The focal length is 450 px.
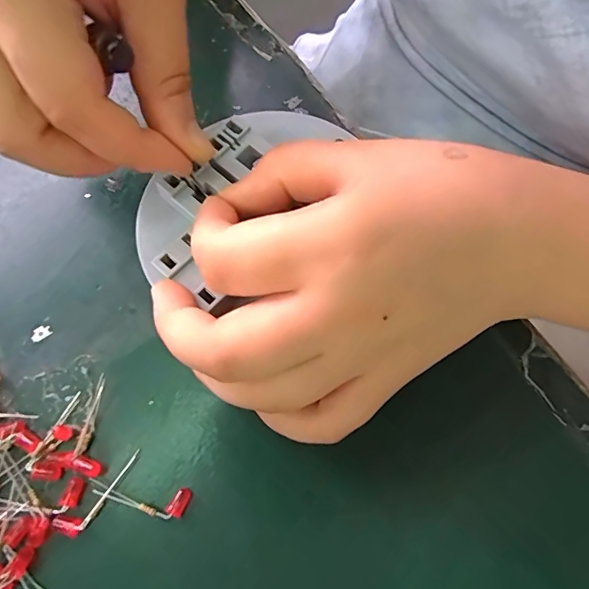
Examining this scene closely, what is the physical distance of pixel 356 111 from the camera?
0.974 ft

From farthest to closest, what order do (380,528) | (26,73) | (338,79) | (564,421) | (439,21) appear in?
(338,79)
(380,528)
(439,21)
(564,421)
(26,73)

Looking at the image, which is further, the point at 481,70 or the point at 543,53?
the point at 481,70

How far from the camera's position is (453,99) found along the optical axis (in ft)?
0.862

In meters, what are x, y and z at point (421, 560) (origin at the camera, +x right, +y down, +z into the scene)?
(0.069, 0.144, 0.246)

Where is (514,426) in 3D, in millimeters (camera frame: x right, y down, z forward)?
(123, 74, 255)

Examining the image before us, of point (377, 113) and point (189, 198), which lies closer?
point (189, 198)

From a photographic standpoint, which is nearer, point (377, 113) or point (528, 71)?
point (528, 71)

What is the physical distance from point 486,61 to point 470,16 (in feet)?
0.075

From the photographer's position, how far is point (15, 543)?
151 millimetres

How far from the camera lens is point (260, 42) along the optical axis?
232 millimetres

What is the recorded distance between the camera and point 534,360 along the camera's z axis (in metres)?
0.175

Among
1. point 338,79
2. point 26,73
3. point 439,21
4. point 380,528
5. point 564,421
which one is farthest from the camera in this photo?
point 338,79

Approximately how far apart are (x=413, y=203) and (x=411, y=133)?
165 millimetres

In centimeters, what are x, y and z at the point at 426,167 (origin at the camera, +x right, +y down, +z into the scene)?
(4.0, -3.9, 13.9)

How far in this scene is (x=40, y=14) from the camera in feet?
0.395

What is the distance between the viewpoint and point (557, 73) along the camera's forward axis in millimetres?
171

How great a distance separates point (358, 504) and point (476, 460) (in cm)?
9.0

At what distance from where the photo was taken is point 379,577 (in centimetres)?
26.4

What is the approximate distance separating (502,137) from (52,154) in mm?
223

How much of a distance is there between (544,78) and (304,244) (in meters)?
0.129

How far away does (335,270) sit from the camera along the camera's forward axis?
0.122 m

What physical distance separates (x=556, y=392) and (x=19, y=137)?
0.672 ft
